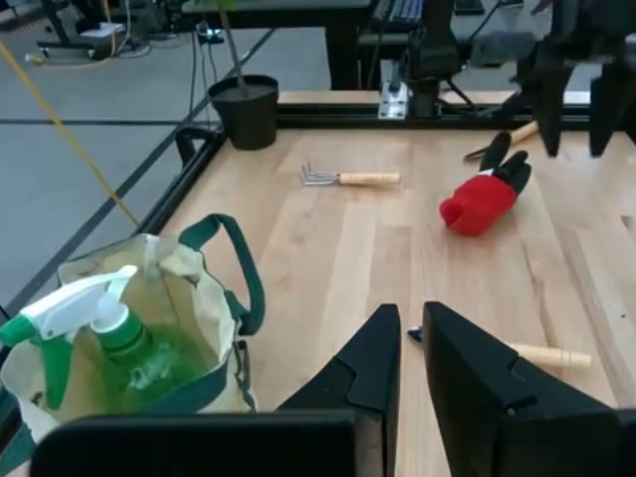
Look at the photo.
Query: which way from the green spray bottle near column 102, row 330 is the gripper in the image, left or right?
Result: right
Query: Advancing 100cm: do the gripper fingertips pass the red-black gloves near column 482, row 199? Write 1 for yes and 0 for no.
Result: 1
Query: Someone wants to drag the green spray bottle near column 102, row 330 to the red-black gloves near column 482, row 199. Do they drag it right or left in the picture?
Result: right
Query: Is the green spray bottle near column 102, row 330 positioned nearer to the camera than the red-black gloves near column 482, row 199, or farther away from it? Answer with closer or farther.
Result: closer
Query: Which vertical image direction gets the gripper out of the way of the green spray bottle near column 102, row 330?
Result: up
